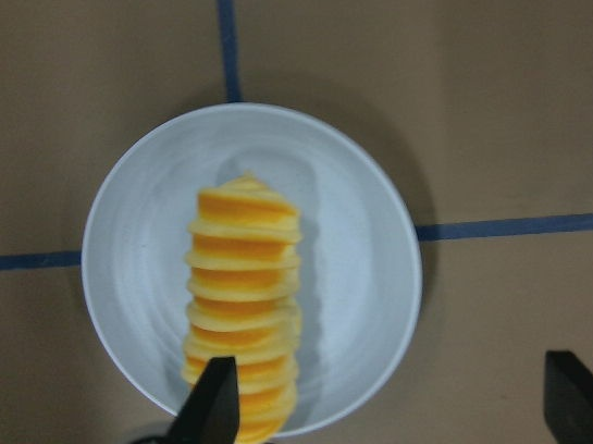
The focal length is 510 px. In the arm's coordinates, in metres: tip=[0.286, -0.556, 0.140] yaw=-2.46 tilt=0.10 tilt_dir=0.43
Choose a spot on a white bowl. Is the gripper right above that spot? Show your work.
White bowl: at (359, 297)
Spot straight below the gripper: (395, 262)
Error right in the picture ≈ -0.022 m
Error up in the picture ≈ -0.026 m
Picture right, in the arm's axes = (cos(yaw), sin(yaw)) = (cos(-2.46), sin(-2.46)) = (-0.777, -0.630)
Picture up, in the arm's axes = (-sin(yaw), cos(yaw)) = (0.630, -0.777)
Move = error right × picture right + error up × picture up = -0.022 × (-0.777, -0.630) + (-0.026) × (0.630, -0.777) = (0.001, 0.034) m
New position = tip + move = (0.286, -0.556) + (0.001, 0.034) = (0.287, -0.522) m
Length of the move = √(0.001² + 0.034²) = 0.034 m
Lined up (within 0.02 m)? 0.034 ≥ 0.02, so no
